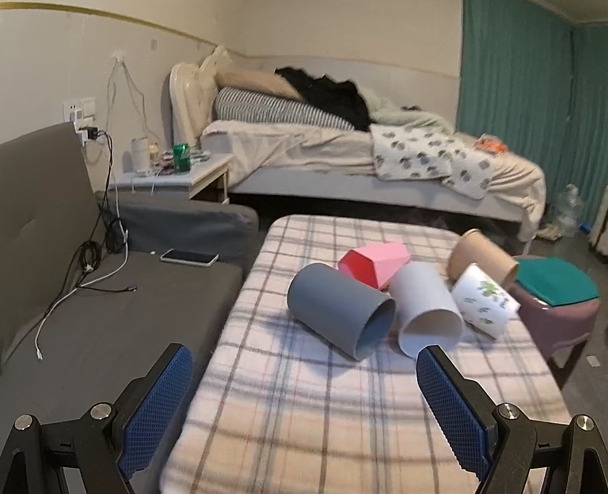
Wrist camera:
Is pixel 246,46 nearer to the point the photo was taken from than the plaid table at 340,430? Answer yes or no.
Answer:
no
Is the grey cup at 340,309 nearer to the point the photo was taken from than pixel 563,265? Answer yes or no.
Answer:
yes
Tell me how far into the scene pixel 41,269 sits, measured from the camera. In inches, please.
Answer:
22.2 in
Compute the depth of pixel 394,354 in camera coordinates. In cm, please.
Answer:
30.6 cm
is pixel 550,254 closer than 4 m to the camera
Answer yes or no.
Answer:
yes
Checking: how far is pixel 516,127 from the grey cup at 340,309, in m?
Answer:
3.480 m
